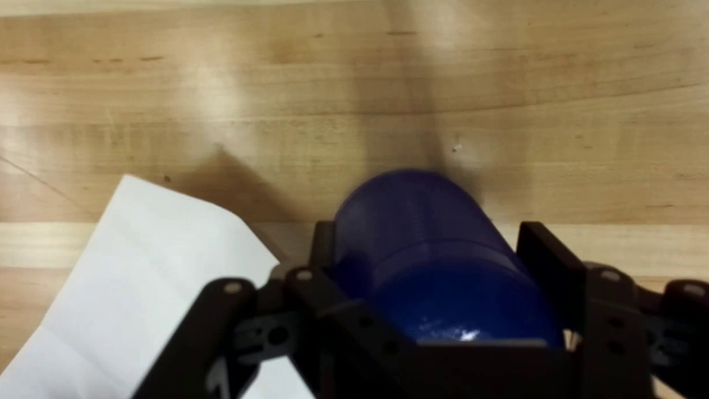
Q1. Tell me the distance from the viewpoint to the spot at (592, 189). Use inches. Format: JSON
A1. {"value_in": 7.8}

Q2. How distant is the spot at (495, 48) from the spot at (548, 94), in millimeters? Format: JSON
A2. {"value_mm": 32}

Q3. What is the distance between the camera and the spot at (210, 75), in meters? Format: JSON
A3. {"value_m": 0.201}

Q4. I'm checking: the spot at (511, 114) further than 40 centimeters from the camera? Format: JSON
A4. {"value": false}

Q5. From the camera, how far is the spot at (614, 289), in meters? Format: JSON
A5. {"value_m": 0.114}

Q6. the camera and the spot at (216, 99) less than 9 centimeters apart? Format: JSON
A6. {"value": false}

